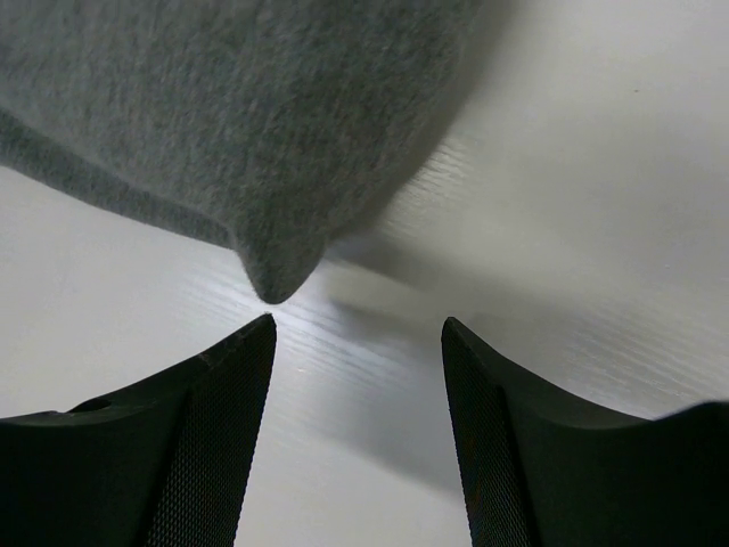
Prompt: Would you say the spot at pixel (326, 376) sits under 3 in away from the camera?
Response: no

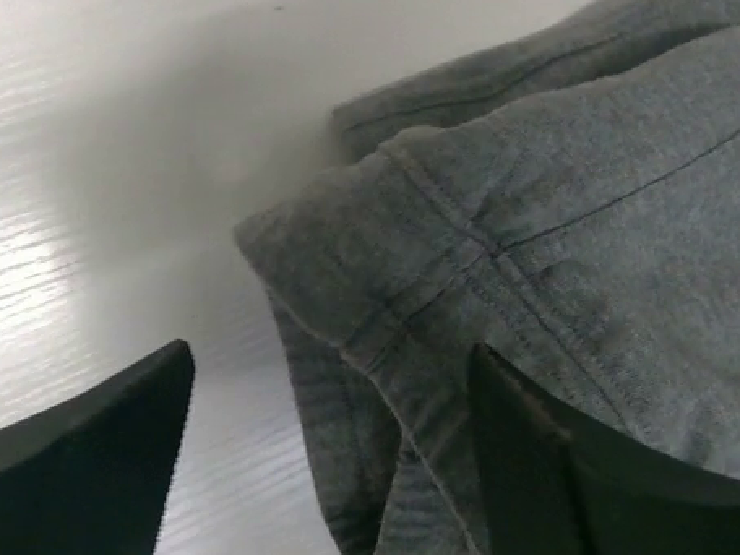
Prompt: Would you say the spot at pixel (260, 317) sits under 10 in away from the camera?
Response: yes

